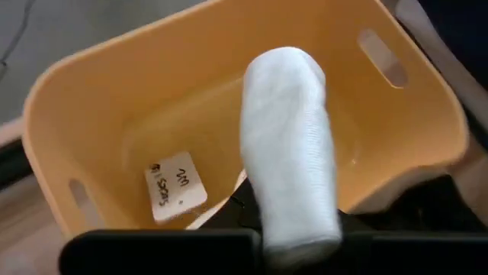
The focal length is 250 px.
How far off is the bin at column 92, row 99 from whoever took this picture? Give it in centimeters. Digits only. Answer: 13.4
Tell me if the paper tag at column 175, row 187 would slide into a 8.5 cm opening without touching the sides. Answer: yes
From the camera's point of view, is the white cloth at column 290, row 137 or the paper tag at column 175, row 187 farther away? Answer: paper tag
